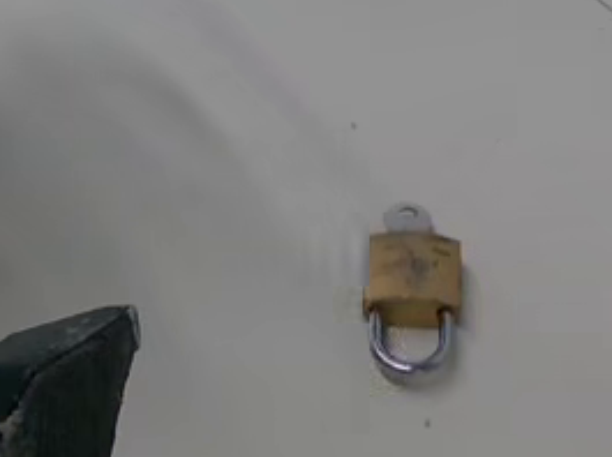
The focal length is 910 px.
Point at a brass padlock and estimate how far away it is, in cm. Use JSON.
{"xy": [412, 289], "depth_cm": 21.9}
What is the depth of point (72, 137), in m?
0.270
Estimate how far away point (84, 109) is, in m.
0.279
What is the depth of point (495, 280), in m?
0.235
